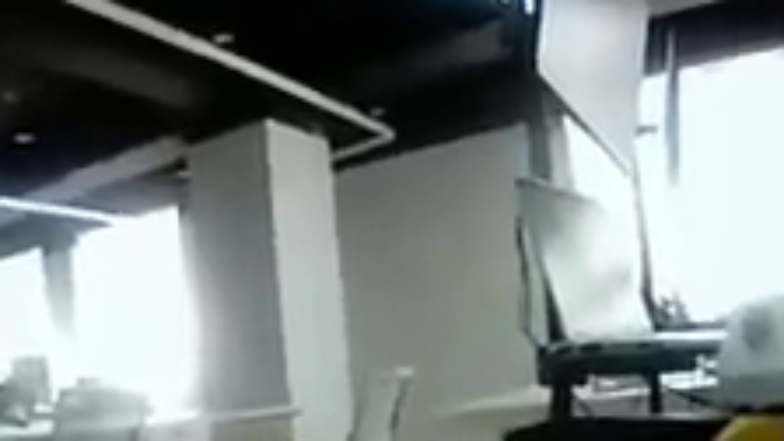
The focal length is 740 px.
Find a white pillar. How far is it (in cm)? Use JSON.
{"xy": [264, 190], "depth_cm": 483.5}
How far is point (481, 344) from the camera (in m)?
5.22
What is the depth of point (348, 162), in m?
6.02
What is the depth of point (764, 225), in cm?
405.5
